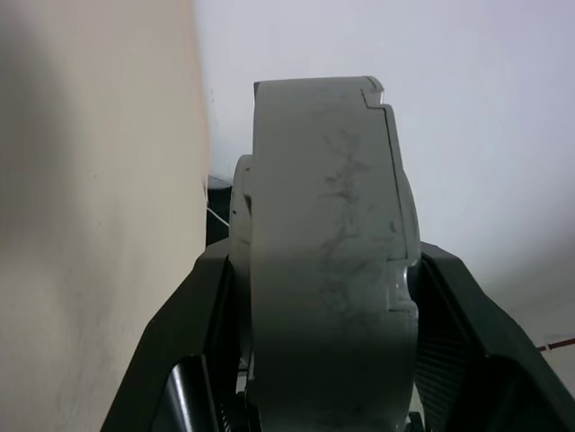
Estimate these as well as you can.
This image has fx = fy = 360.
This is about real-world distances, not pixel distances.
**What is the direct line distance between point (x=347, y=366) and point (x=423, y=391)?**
22 mm.

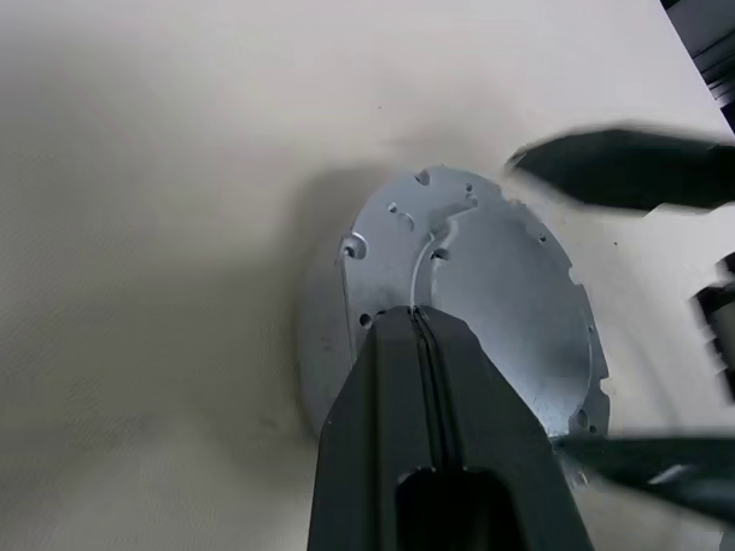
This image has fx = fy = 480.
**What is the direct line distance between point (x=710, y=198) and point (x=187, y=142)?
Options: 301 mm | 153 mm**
153 mm

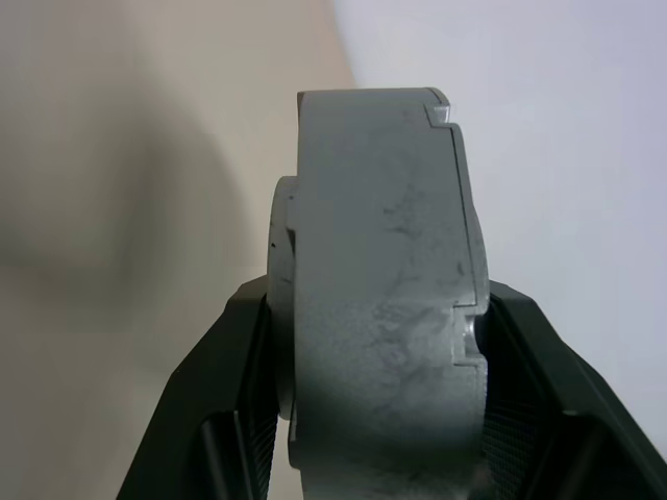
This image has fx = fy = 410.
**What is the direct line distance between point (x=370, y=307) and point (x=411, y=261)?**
10 mm.

